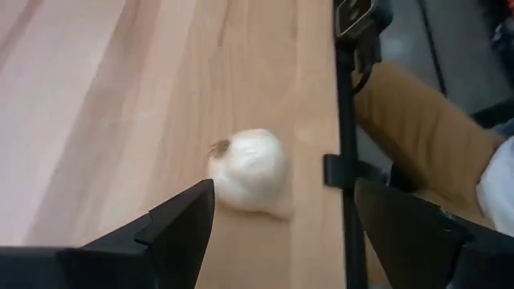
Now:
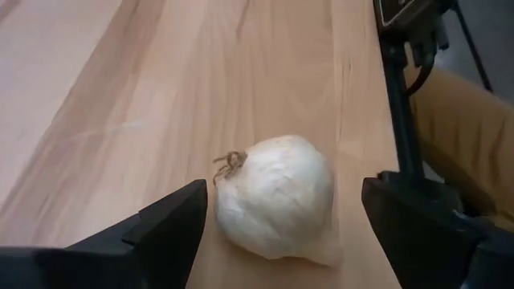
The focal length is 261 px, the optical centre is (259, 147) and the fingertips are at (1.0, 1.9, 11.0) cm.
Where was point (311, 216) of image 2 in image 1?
[272, 183]
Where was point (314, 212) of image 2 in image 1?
[274, 180]
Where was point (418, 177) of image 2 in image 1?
[355, 159]
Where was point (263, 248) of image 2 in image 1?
[241, 204]
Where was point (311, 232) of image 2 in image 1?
[271, 194]
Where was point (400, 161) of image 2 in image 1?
[341, 147]
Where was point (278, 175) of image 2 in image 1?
[251, 156]
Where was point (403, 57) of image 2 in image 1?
[352, 62]
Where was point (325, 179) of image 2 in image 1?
[282, 159]
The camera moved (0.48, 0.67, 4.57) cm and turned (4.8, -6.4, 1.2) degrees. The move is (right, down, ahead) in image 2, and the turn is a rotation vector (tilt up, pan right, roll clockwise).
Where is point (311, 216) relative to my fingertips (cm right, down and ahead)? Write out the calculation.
In image 1: (272, 183)
Lens distortion: small
With the camera's turn undone = (272, 183) rotated by (-4.8, 6.4, -1.2) degrees = (303, 206)
Shift in y = 206 - 216 = -10 px
Pixels from centre = 206 - 147 = 59 px
Depth = (focal length · move down - pixels from centre · move ahead) / shift = (261 · 0.67 - 59 · 4.57) / (-10) = (174.87 - 269.63) / (-10) = -94.76 / (-10) = 9.5 cm
Right of the camera = (x - centre x) · depth / focal length = (311 - 259) · 9.5 / 261 = 1.9 cm
Down from the camera = (y - centre y) · depth / focal length = (216 - 147) · 9.5 / 261 = 2.5 cm
From the fingertips = (right, down, depth) - fingertips = (1.9, 2.5, 9.5) - (1.0, 1.9, 11.0) = (0.9, 0.6, -1.5) cm
Between the fingers? yes
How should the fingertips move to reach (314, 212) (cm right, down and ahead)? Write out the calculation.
In image 1: (274, 180)
Lens distortion: small, but the shift is too small to rely on once the turn is undone
Depth ≈ 9.1 cm
Right of the camera = (x - centre x) · depth / focal length = (314 - 259) · 9.1 / 261 = 1.9 cm
Down from the camera = (y - centre y) · depth / focal length = (212 - 147) · 9.1 / 261 = 2.3 cm
From the fingertips = (right, down, depth) - fingertips = (1.9, 2.3, 9.1) - (1.0, 1.9, 11.0) = (0.9, 0.4, -1.9) cm
Between the fingers? yes
